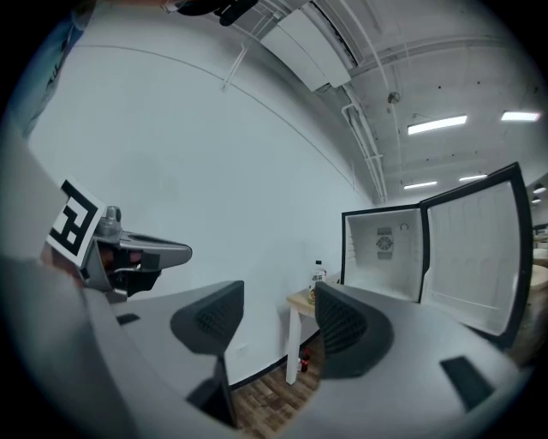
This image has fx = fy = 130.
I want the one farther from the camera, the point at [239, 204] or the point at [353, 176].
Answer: point at [353, 176]
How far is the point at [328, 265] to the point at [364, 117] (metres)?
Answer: 2.09
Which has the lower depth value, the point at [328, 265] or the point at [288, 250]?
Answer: point at [288, 250]
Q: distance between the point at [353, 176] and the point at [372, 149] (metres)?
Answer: 0.67
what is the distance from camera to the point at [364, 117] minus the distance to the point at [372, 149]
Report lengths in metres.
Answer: -0.63
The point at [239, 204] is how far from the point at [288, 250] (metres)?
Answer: 0.49
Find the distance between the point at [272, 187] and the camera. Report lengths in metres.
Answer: 0.88
